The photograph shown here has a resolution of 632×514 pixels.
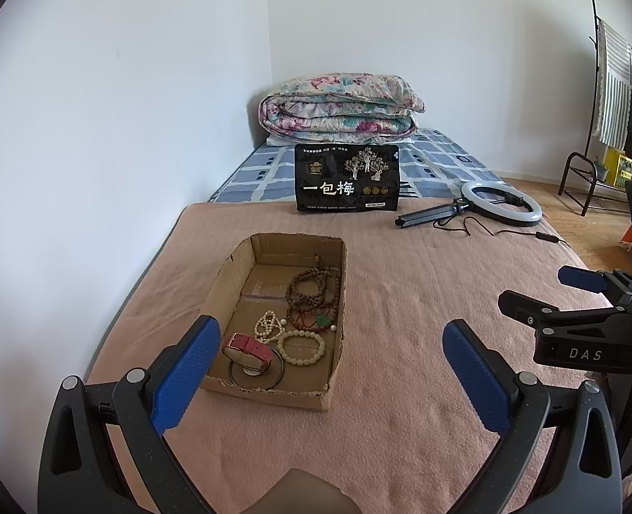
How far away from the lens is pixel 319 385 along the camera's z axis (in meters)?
0.291

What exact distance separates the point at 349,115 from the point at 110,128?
987 mm

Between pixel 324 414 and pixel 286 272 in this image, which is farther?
pixel 286 272

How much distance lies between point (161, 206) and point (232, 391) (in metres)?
0.468

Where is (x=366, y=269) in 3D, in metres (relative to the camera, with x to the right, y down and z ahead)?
(0.087, 0.021, 0.458)

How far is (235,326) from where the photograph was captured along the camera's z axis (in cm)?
36.9

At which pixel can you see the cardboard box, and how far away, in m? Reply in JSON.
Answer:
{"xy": [287, 380], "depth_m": 0.299}

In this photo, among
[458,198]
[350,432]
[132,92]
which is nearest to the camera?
[350,432]

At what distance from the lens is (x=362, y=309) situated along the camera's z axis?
38.9 cm

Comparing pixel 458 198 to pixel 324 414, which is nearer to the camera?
pixel 324 414

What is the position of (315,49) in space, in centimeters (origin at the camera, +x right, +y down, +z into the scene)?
(-2.0, -120.4, 123.7)

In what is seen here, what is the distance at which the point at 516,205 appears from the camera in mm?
614

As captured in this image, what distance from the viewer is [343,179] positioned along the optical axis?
579 millimetres

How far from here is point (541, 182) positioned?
62.01 inches

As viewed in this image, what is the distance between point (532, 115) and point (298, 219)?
196.8 cm

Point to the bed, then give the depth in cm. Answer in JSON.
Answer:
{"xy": [394, 298], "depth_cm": 39.8}

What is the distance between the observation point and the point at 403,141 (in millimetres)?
1157

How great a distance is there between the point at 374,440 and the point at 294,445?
0.085 meters

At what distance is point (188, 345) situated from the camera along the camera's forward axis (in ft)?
0.280
